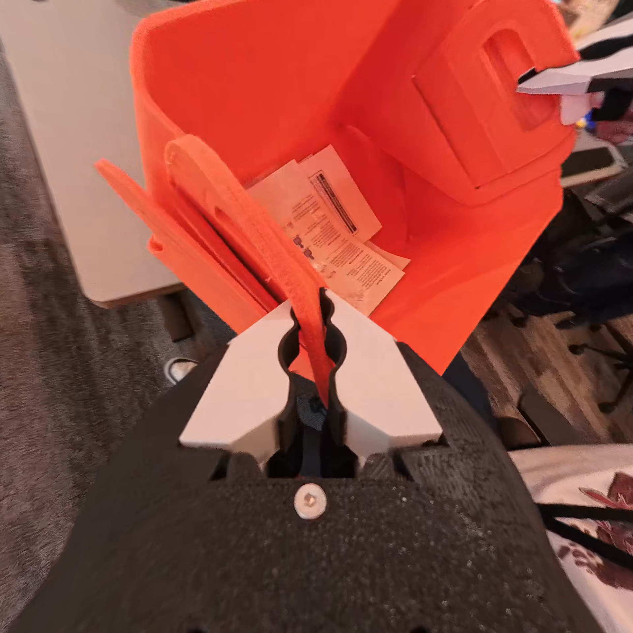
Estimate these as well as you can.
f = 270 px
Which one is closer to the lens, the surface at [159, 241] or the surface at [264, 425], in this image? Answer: That's the surface at [264, 425].
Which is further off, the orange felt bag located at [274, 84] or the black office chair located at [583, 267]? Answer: The black office chair, by depth.
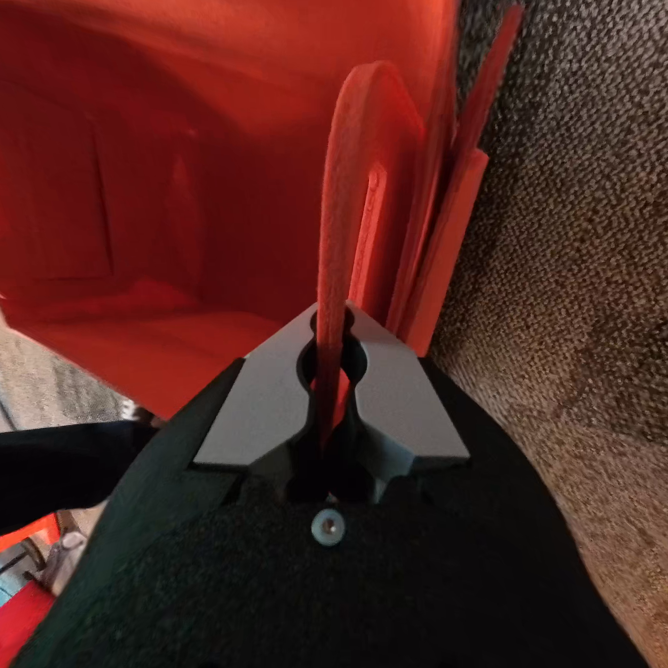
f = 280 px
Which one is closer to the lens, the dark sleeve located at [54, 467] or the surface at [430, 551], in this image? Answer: That's the surface at [430, 551].
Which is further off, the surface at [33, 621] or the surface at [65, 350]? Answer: The surface at [33, 621], by depth.
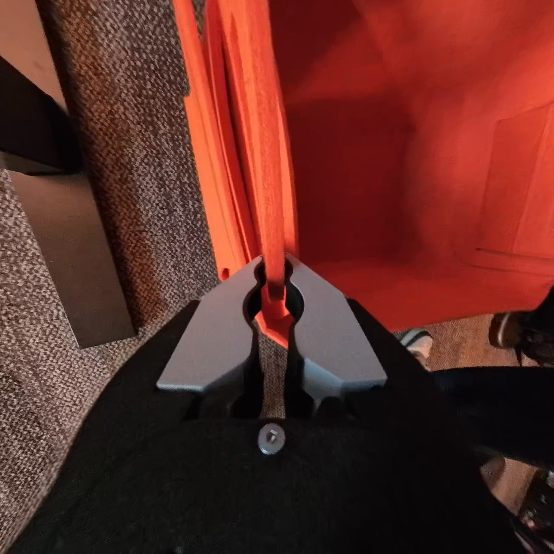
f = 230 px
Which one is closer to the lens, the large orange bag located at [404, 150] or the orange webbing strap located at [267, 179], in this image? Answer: That's the orange webbing strap.
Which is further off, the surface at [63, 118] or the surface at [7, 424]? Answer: The surface at [7, 424], by depth.
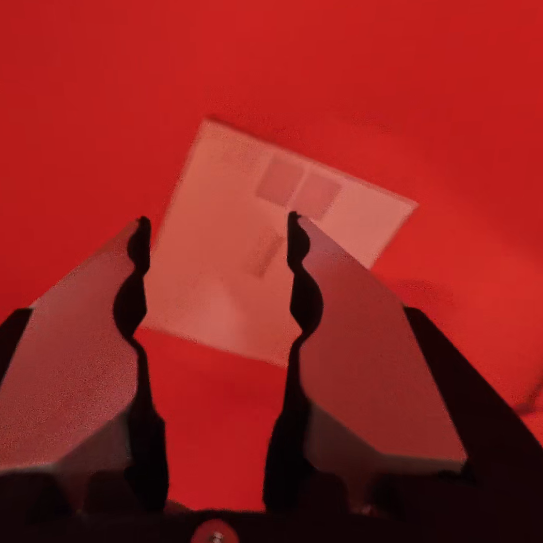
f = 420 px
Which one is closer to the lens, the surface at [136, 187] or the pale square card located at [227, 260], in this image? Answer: That's the surface at [136, 187].
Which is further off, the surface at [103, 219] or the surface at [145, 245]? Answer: The surface at [103, 219], by depth.
